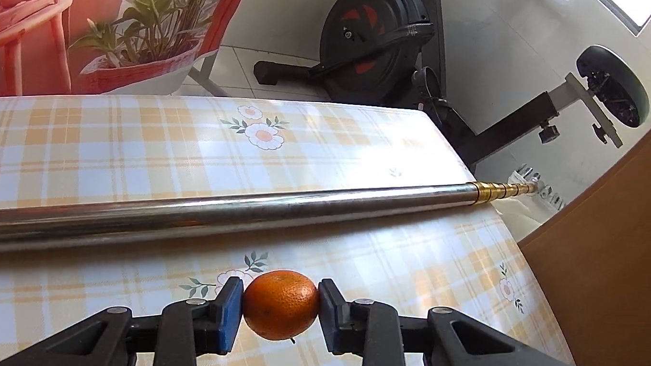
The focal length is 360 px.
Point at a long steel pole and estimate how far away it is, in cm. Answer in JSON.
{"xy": [190, 213], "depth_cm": 23.0}
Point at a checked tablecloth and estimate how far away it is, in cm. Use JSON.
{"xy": [94, 155], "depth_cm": 25.7}
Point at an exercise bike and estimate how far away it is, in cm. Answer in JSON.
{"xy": [384, 34], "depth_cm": 99.7}
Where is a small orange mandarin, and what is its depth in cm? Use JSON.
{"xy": [281, 311], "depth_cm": 12.6}
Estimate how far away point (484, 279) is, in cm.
35.1
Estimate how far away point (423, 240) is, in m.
0.345
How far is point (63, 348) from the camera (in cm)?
7.3
